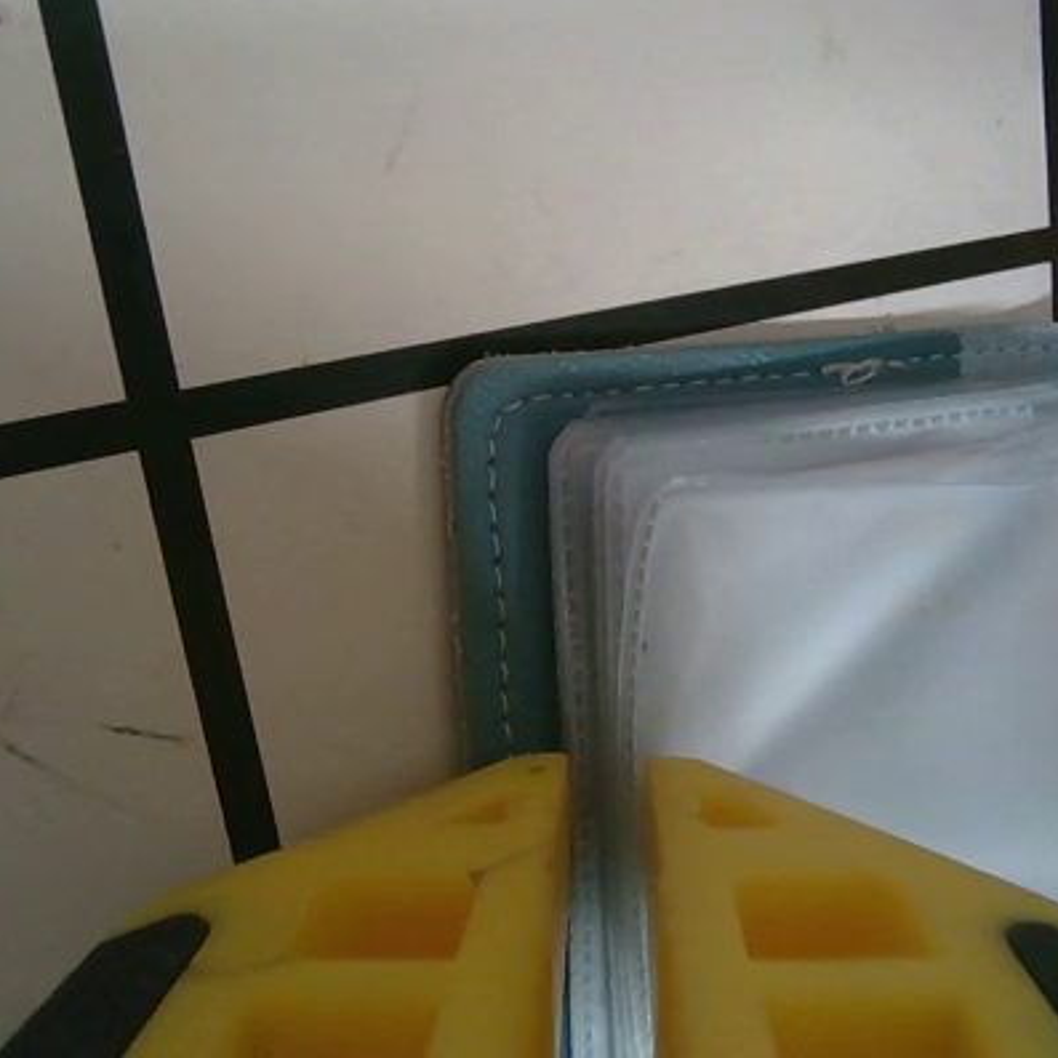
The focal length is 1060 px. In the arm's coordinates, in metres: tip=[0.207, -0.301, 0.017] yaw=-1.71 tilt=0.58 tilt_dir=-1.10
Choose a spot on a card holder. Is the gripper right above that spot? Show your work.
Card holder: pixel (494, 552)
Spot straight below the gripper: (605, 808)
Error right in the picture ≈ -0.007 m
Error up in the picture ≈ 0.022 m
Picture right, in the arm's axes = (cos(yaw), sin(yaw)) = (cos(-1.71), sin(-1.71)) = (-0.139, -0.990)
Picture up, in the arm's axes = (-sin(yaw), cos(yaw)) = (0.990, -0.139)
Move = error right × picture right + error up × picture up = -0.007 × (-0.139, -0.990) + 0.022 × (0.990, -0.139) = (0.023, 0.004) m
Target = tip + move = (0.207, -0.301) + (0.023, 0.004) = (0.230, -0.297) m
Length of the move = √(0.023² + 0.004²) = 0.023 m
Lined up (within 0.02 m)? 0.023 ≥ 0.02, so no
